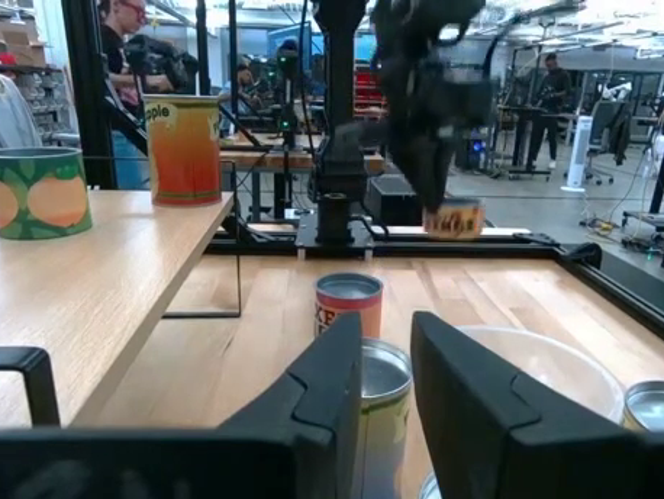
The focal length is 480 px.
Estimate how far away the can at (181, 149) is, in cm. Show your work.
True size ≈ 6.2 cm
Opposite edges: (148, 151), (218, 148)
Apparent size = √((218 - 148)² + (151 - 148)²) = 70 px
Distance from the camera = focal length × true size / apparent size = 480 × 6.2 / 70 = 42.5 cm
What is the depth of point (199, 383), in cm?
43.0
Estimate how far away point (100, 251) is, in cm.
31.7
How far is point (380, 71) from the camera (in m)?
0.46
